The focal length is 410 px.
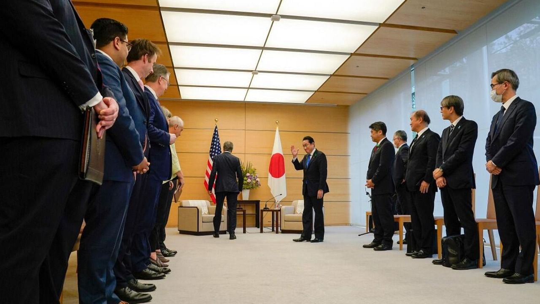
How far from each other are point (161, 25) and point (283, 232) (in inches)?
175

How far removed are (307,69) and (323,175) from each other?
2.37 m

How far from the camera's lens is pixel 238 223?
9.62m

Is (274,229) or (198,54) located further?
(274,229)

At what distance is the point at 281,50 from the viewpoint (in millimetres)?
6605

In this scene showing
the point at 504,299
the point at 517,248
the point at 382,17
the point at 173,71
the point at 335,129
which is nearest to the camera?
the point at 504,299

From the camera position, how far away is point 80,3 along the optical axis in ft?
16.5

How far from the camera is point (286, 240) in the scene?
6.40 m

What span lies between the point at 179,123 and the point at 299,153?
6.27 metres

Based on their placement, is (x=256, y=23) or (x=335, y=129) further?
(x=335, y=129)

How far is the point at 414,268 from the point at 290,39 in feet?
12.5

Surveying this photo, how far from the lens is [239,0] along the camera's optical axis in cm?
492

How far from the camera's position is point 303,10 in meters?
5.23

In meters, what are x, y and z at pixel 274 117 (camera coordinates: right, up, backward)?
(0.12, 0.88, -10.37)

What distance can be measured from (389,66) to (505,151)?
4503mm

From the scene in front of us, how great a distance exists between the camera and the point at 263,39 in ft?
20.2

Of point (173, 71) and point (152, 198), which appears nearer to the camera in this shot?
point (152, 198)

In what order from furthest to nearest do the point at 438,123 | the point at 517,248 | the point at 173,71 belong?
the point at 173,71, the point at 438,123, the point at 517,248

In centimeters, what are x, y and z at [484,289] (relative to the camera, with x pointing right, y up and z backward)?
(146, -94, -279)

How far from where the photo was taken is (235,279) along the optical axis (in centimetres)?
310

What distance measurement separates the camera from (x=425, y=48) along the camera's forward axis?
6.56 meters

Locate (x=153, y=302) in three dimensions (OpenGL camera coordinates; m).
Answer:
(-0.67, -0.86, -2.34)

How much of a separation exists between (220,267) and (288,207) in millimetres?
4785
